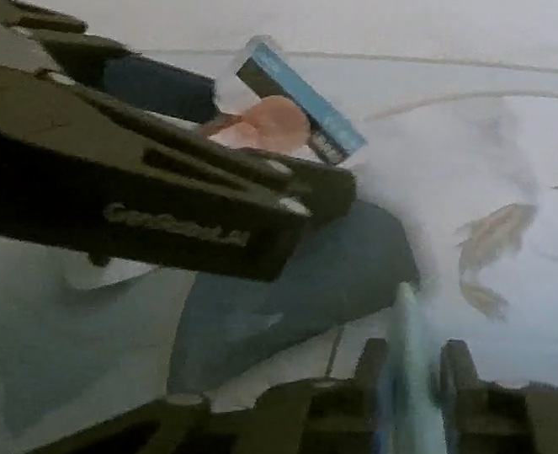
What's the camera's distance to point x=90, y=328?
About 19.5 cm from the camera.

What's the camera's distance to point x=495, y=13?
About 29.7 cm from the camera.

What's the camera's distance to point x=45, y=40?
About 18.3 cm from the camera.

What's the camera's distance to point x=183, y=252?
About 13.4 cm from the camera.

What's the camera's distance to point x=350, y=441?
About 9.4 cm from the camera.

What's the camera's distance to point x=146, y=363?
About 18.4 cm from the camera.

